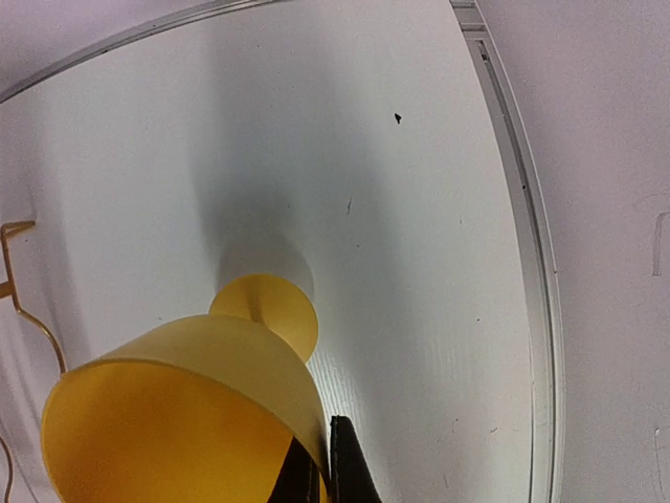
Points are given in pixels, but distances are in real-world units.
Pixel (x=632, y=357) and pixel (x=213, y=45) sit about 0.429m from each other.
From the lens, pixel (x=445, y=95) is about 0.273m away.
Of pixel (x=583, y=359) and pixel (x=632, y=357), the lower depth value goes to pixel (x=632, y=357).
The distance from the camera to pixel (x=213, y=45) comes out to 0.264m.
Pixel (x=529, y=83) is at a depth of 0.263m.
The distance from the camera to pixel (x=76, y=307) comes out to 0.259m.
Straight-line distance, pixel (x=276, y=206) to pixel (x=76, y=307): 0.198m.
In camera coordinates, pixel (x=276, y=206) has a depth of 0.267m.
